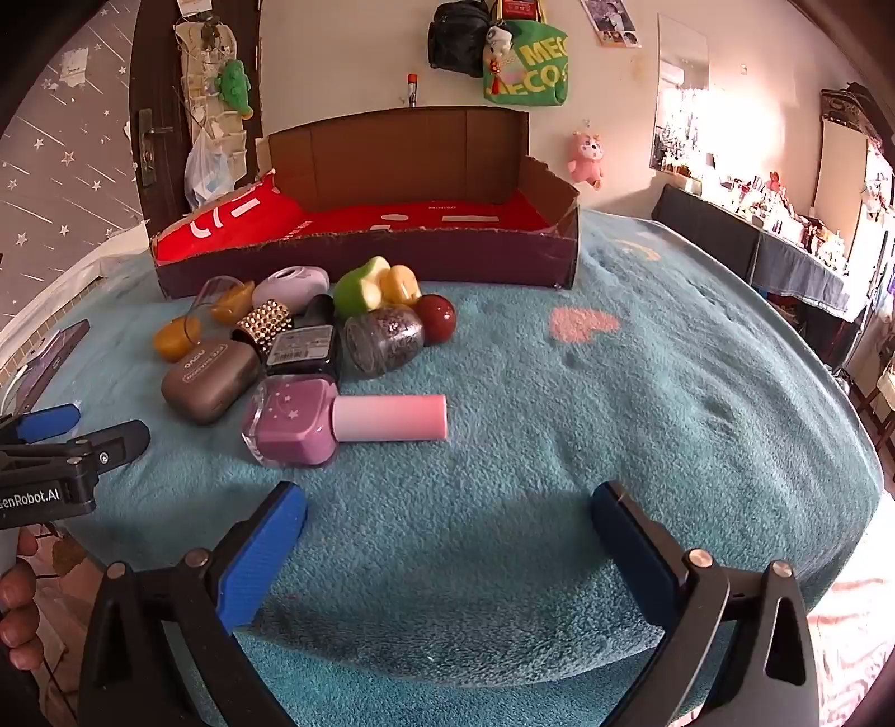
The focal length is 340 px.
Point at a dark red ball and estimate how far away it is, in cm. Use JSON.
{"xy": [437, 317], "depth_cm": 16.6}
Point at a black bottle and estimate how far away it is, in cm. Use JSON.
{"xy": [306, 347], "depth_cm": 14.5}
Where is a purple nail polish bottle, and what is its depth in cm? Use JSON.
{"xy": [297, 421], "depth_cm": 11.3}
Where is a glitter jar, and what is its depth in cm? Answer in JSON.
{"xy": [385, 335], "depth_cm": 14.7}
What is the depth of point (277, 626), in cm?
7.4
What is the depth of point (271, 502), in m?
0.089
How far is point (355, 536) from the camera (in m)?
0.099
